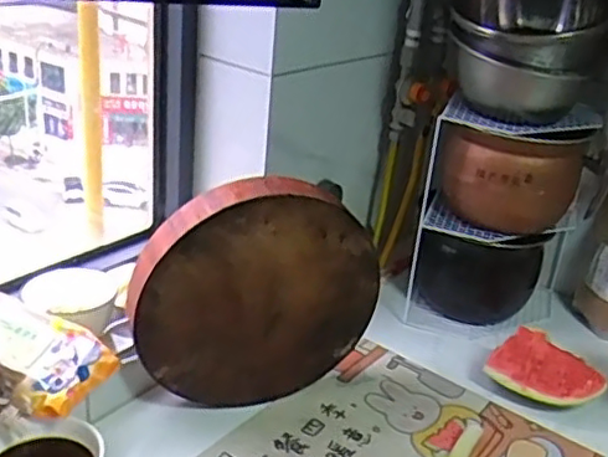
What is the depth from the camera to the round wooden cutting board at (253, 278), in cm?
93.6
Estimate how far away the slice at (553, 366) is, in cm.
104.6
